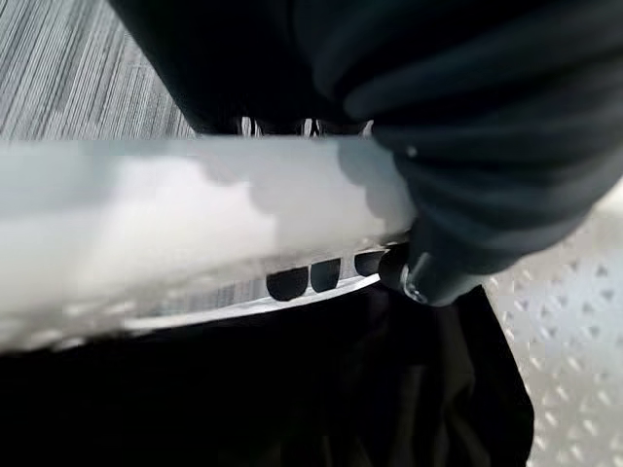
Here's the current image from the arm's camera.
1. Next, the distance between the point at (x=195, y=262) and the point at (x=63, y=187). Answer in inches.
1.0
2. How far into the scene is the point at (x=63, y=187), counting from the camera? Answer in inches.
2.1
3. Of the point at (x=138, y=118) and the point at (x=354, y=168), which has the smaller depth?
point at (x=354, y=168)
